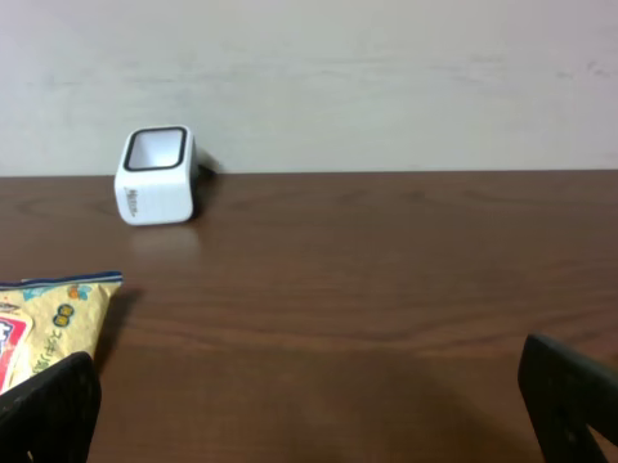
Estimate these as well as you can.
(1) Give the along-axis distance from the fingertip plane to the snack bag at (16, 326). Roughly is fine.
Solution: 17 centimetres
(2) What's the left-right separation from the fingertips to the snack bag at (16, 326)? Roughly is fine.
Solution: left: 20 centimetres
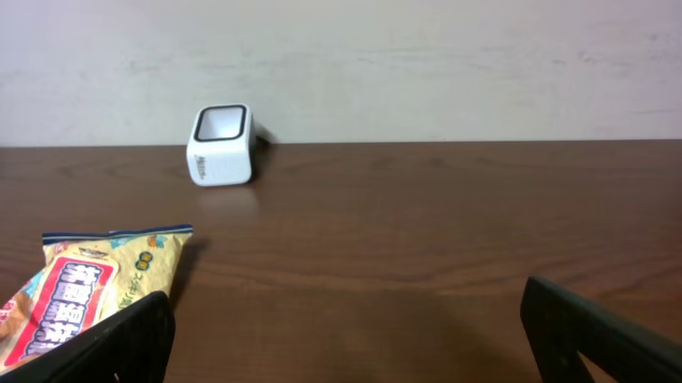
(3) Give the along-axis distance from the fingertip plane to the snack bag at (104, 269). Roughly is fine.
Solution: 17 centimetres
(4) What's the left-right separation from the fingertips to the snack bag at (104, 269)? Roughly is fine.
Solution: left: 20 centimetres
